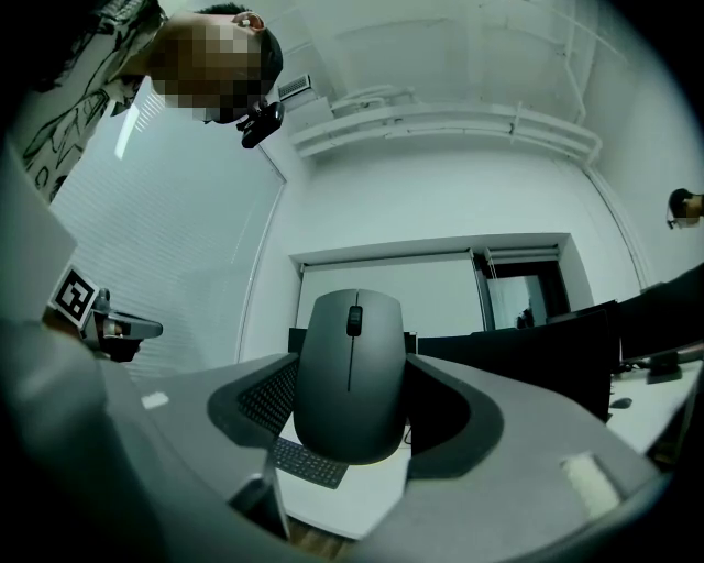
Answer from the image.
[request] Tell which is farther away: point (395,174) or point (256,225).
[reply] point (395,174)
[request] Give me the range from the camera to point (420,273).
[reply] approximately 103.7 centimeters
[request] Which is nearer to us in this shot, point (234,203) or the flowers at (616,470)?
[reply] not in the image
